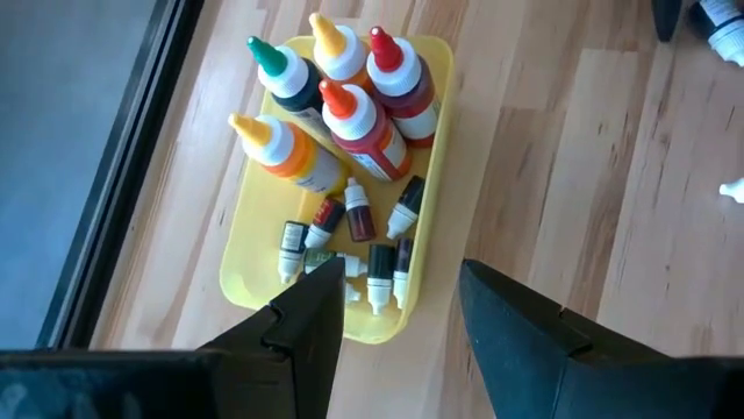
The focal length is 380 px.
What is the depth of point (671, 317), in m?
0.221
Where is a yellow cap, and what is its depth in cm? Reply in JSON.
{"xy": [254, 129], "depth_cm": 20.6}
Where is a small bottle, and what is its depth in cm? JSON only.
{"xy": [403, 215], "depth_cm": 27.0}
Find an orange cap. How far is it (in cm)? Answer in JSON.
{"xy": [340, 99], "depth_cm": 19.0}
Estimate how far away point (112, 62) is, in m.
1.749
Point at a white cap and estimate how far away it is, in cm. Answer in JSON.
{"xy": [285, 85], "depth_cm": 22.4}
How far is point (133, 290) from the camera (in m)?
0.356
